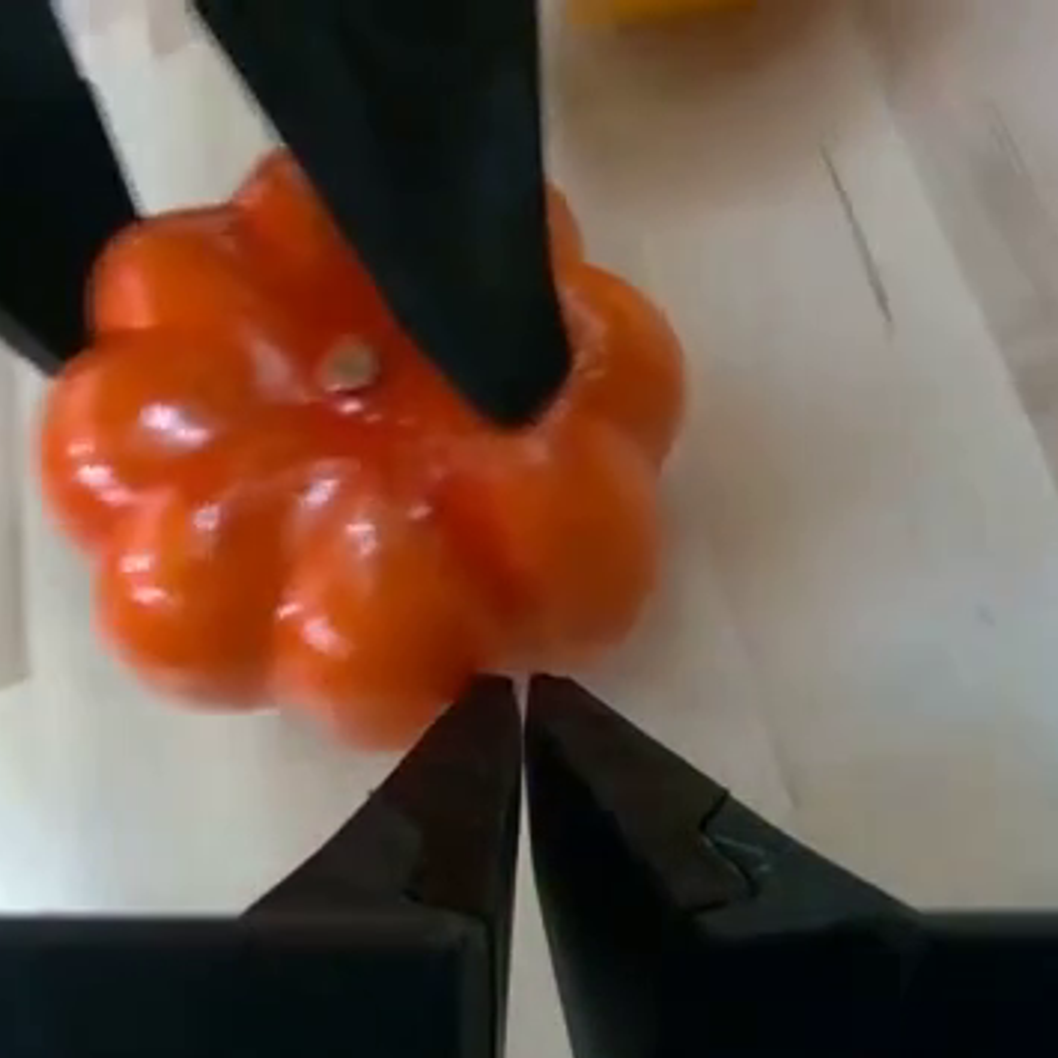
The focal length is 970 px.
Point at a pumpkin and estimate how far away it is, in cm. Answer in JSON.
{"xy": [353, 546], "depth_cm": 10.0}
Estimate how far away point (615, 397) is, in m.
0.112
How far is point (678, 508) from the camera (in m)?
0.147
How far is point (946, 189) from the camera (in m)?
0.144
